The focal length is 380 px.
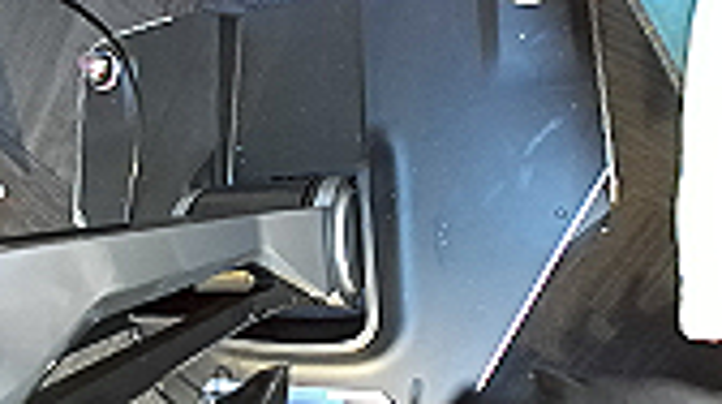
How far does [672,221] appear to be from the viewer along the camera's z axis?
592 mm

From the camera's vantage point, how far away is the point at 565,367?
642mm
